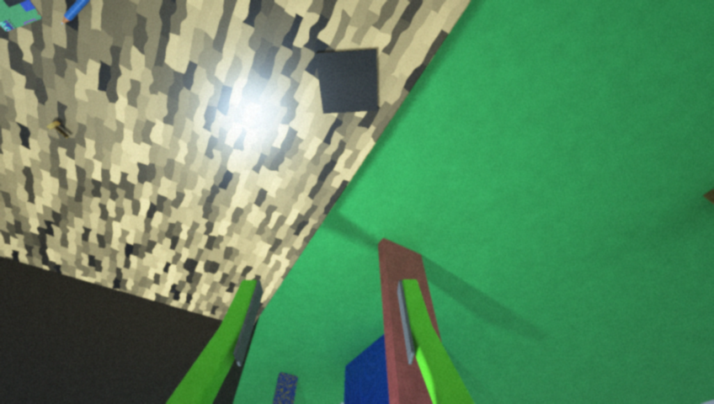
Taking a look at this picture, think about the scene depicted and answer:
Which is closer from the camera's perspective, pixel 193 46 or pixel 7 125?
pixel 193 46

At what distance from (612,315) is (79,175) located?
2551mm

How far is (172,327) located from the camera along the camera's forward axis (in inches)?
24.69

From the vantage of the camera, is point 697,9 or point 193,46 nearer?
point 193,46

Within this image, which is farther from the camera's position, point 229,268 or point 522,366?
point 522,366

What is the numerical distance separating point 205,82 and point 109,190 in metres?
0.268

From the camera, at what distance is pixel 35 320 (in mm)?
526

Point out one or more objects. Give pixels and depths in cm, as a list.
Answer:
- tile (348, 81): 36.5 cm
- bolt (55, 127): 39.9 cm

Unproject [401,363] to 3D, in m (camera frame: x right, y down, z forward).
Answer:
(0.146, 0.533, 0.956)

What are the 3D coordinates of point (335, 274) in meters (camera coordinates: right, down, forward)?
(-0.118, 0.402, 1.597)

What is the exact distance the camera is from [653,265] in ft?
5.041

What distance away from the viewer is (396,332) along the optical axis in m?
1.042

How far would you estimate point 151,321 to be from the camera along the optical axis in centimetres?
61.5

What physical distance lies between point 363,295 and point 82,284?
1.312m

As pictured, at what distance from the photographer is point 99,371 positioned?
20.52 inches

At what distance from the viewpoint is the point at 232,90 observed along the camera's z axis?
377 millimetres

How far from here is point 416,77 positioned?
366 mm

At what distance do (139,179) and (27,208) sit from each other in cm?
22.5
